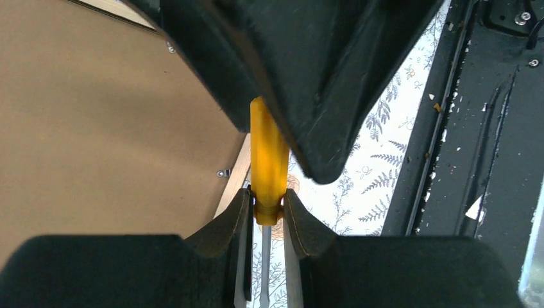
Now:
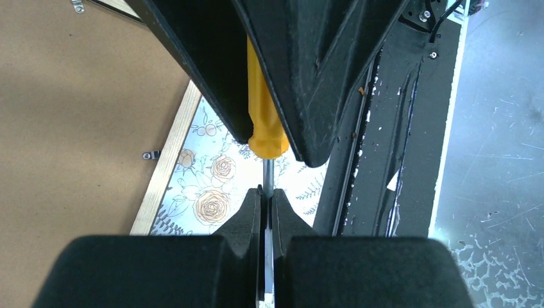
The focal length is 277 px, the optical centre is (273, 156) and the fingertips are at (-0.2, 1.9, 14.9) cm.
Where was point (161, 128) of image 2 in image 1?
[232, 149]
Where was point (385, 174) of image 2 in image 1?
[464, 200]
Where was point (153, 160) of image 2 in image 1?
[224, 177]
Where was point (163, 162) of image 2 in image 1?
[233, 179]
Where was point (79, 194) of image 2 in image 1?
[166, 204]
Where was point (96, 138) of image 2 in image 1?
[181, 157]
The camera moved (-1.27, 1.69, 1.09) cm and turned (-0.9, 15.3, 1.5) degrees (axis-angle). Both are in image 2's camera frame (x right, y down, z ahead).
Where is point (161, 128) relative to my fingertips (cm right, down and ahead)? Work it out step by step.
Same point in image 1: (232, 149)
Lens distortion: small
With the camera's turn undone = (232, 149) rotated by (0.9, -15.3, -1.5) degrees = (151, 146)
Disparity in y = 146 - 128 = 18 px
Pixels from centre = 146 - 156 = -10 px
Depth = (focal length · move down - pixels from centre · move ahead) / disparity = (277 · 1.69 - (-10) · 1.09) / 18 = (468.13 - (-10.9)) / 18 = 479.03 / 18 = 26.6 cm
Right of the camera = (x - centre x) · depth / focal length = (161 - 273) · 26.6 / 277 = -10.8 cm
Down from the camera = (y - centre y) · depth / focal length = (128 - 156) · 26.6 / 277 = -2.7 cm
From the fingertips = (right, down, depth) - fingertips = (-10.8, -2.7, 26.6) - (-0.2, 1.9, 14.9) = (-10.6, -4.6, 11.7) cm
Between the fingers? no
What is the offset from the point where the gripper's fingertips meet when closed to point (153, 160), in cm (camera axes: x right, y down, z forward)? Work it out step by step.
Same point in image 1: (224, 177)
Lens distortion: small
With the camera's turn undone = (224, 177) rotated by (0.9, -15.3, -1.5) degrees = (143, 177)
Disparity in y = 177 - 160 = 17 px
Pixels from centre = 177 - 156 = 21 px
Depth = (focal length · move down - pixels from centre · move ahead) / disparity = (277 · 1.69 - 21 · 1.09) / 17 = (468.13 - 22.89) / 17 = 445.24 / 17 = 26.2 cm
Right of the camera ≈ -11.5 cm
Down from the camera ≈ 0.3 cm
From the fingertips = (right, down, depth) - fingertips = (-11.5, 0.3, 26.2) - (-0.2, 1.9, 14.9) = (-11.3, -1.6, 11.3) cm
Between the fingers? no
